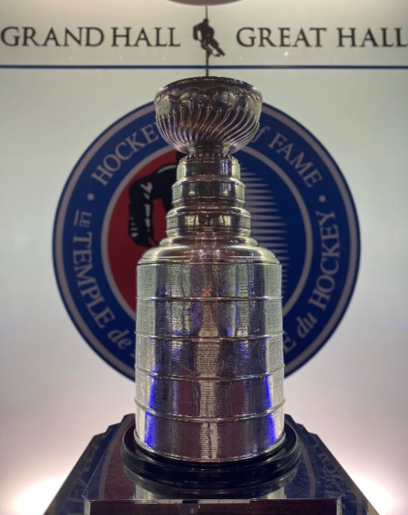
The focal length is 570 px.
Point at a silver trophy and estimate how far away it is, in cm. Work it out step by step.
Pixel: (207, 293)
Opposite edges: (207, 77), (210, 460)
Size in pixels = sqrt((210 - 207)^2 + (460 - 77)^2) = 383 px
Physical size: about 92.7 cm
Depth = focal length * physical size / size in pixels = 570 * 92.7 / 383 = 138.0 cm
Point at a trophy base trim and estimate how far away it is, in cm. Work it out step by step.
Pixel: (212, 470)
Opposite edges: (126, 465), (297, 462)
Size in pixels = sqrt((297 - 126)^2 + (465 - 462)^2) = 171 px
Physical size: about 39.6 cm
Depth = focal length * physical size / size in pixels = 570 * 39.6 / 171 = 132.0 cm
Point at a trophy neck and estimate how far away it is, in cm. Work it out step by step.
Pixel: (208, 198)
Opposite edges: (208, 153), (209, 237)
Size in pixels = sqrt((209 - 208)^2 + (237 - 153)^2) = 84 px
Physical size: about 21.2 cm
Depth = focal length * physical size / size in pixels = 570 * 21.2 / 84 = 143.9 cm
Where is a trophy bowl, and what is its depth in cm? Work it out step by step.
Pixel: (208, 114)
Opposite edges: (156, 115), (260, 114)
Size in pixels = sqrt((260 - 156)^2 + (115 - 114)^2) = 104 px
Physical size: about 25.8 cm
Depth = focal length * physical size / size in pixels = 570 * 25.8 / 104 = 141.4 cm
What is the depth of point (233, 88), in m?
1.392
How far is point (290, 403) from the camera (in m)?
2.089
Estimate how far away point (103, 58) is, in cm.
211.9
